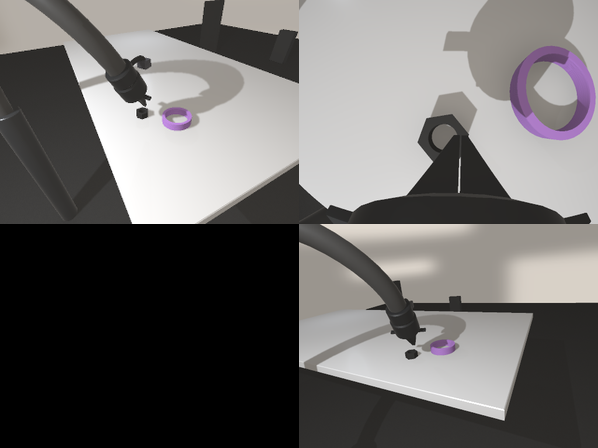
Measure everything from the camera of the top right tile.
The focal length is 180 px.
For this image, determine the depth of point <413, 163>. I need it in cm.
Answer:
~17 centimeters.
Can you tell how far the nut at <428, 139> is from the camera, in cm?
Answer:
~15 centimeters.
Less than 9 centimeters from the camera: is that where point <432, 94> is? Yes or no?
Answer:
No.
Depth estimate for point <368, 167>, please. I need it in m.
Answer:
~0.17 meters.
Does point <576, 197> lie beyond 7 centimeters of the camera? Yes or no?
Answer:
Yes.
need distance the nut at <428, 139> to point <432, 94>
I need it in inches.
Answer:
~2 inches.
